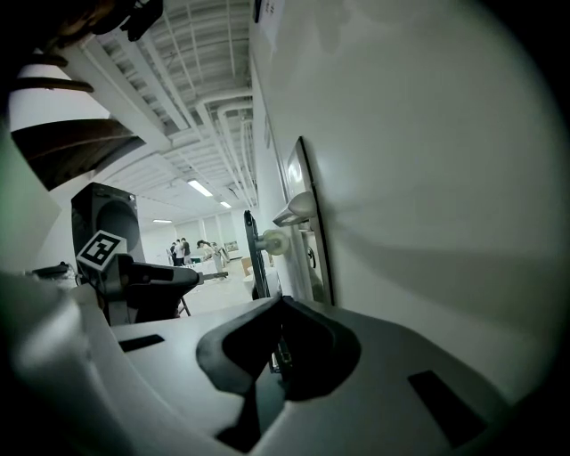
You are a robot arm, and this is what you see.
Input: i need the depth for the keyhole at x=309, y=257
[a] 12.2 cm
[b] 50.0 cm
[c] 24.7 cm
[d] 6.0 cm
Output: [c] 24.7 cm
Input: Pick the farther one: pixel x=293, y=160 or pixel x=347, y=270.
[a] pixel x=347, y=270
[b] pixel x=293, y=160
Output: [b] pixel x=293, y=160
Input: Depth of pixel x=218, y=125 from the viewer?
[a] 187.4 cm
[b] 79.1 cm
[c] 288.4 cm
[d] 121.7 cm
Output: [d] 121.7 cm
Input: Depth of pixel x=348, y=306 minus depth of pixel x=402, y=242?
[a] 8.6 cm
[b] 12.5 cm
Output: [a] 8.6 cm
